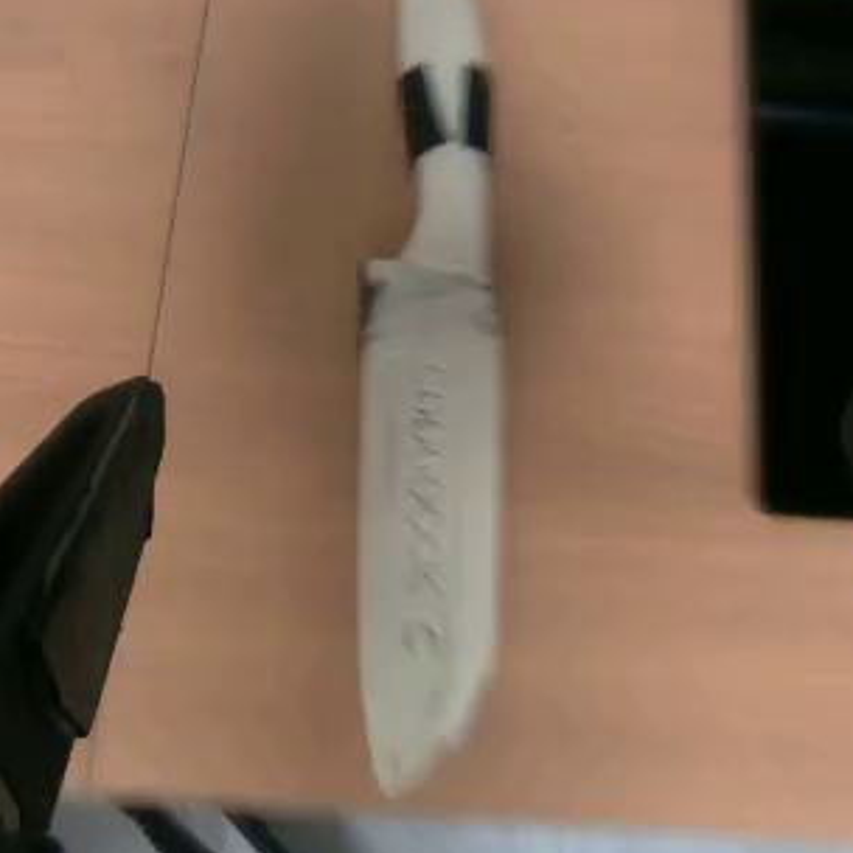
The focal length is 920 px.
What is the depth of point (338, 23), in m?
0.352
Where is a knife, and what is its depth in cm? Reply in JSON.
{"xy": [430, 489], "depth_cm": 28.4}
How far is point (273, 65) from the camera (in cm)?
34.6
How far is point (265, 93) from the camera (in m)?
0.342
